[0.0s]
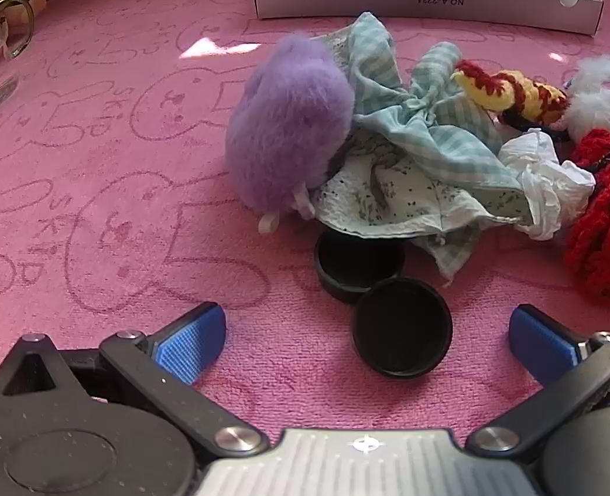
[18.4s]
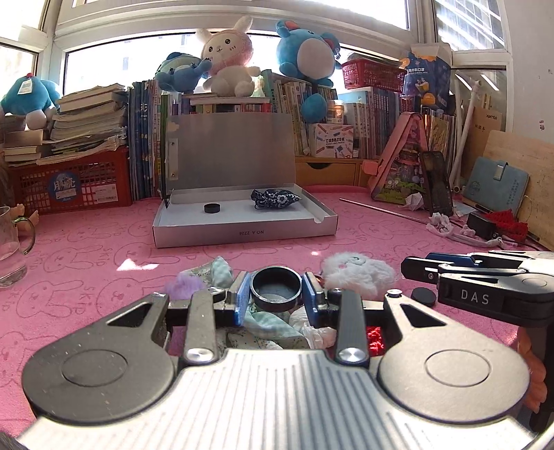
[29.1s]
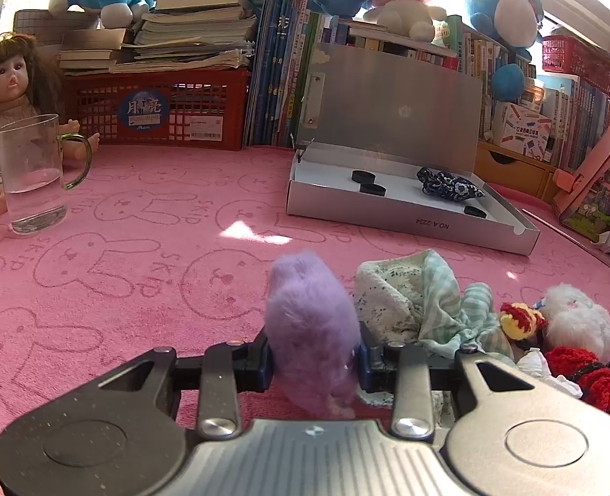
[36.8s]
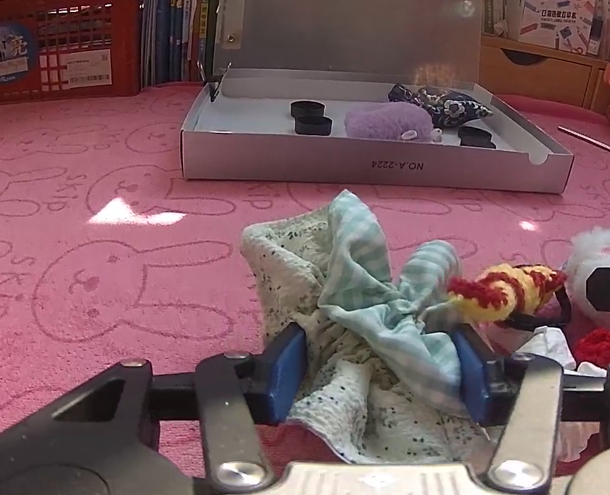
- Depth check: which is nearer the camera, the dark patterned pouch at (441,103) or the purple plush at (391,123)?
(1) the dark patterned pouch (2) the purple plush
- 2
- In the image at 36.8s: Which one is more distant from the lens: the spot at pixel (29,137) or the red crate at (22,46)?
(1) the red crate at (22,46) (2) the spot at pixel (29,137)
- 1
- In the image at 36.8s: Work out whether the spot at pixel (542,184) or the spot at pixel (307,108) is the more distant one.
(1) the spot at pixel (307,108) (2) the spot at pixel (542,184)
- 1
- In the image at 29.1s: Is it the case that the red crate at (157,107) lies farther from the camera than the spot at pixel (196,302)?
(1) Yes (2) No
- 1
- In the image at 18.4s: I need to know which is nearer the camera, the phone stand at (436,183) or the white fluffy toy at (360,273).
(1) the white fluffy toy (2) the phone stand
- 1
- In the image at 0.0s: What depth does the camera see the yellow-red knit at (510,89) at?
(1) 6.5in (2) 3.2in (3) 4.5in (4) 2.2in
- 1
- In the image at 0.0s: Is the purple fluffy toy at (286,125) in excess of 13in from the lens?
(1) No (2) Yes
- 1
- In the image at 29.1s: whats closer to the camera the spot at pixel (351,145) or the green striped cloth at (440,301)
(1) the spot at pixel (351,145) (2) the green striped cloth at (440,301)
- 2
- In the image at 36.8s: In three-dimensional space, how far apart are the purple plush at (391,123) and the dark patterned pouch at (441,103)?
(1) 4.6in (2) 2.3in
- 1
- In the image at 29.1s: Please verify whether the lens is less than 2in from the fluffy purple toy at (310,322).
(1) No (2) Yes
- 1
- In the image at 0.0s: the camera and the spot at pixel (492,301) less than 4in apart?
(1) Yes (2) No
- 2
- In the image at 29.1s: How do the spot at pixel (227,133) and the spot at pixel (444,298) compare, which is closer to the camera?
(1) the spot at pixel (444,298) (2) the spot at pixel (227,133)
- 1
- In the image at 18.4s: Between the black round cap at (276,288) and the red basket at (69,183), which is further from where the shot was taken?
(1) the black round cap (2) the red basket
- 2
